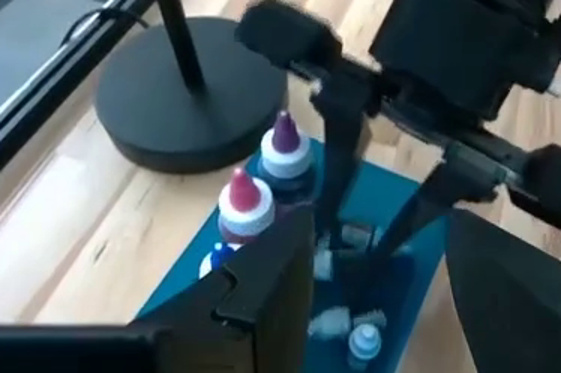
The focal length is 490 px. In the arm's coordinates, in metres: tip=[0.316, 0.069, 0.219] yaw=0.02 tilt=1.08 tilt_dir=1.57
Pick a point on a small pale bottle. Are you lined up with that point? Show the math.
Small pale bottle: pixel (353, 234)
Going straight down, the gripper lands: below the image
Error right in the image ≈ 0.000 m
Error up in the image ≈ 0.111 m
Image right, in the arm's axes = (cos(yaw), sin(yaw)) = (cos(0.02), sin(0.02)) = (1.000, 0.020)
Image up, in the arm's axes = (-sin(yaw), cos(yaw)) = (-0.020, 1.000)
Move = error right × image right + error up × image up = 0.000 × (1.000, 0.020) + 0.111 × (-0.020, 1.000) = (-0.002, 0.111) m
Target = tip + move = (0.316, 0.069) + (-0.002, 0.111) = (0.314, 0.180) m
Length of the move = √((-0.002)² + 0.111²) = 0.111 m
Lined up (within 0.02 m)? 0.111 ≥ 0.02, so no
